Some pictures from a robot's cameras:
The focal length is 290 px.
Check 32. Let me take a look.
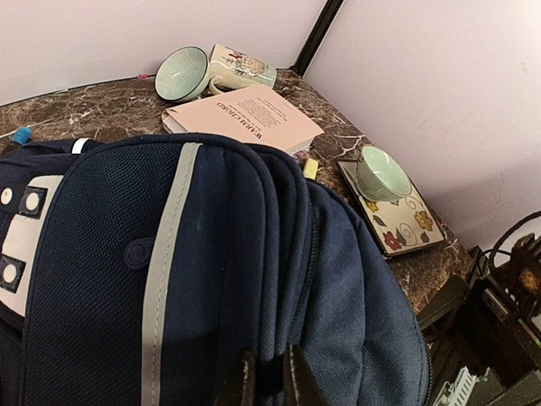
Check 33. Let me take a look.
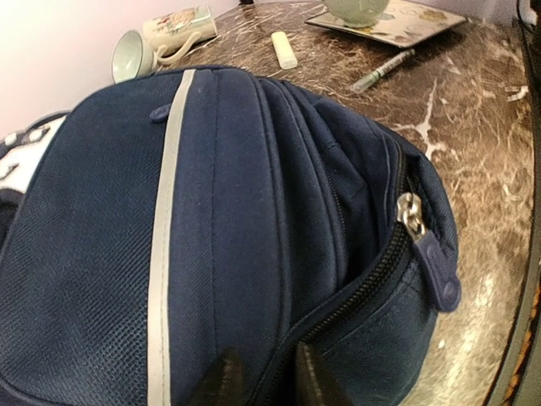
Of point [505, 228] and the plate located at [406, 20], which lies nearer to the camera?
Point [505, 228].
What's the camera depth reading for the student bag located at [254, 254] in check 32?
Approx. 97 mm.
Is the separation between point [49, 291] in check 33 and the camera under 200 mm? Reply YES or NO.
YES.
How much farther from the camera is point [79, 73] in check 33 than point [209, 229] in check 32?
371 mm.
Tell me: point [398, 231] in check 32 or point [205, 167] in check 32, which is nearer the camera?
Point [205, 167] in check 32.
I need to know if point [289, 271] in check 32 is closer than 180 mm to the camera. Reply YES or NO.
YES.
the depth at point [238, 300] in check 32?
Approx. 96 mm.
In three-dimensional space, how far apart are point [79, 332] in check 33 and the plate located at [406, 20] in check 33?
Approx. 544 mm.
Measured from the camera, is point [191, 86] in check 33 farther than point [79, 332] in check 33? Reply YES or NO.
YES.
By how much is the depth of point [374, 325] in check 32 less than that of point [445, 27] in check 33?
216 mm.
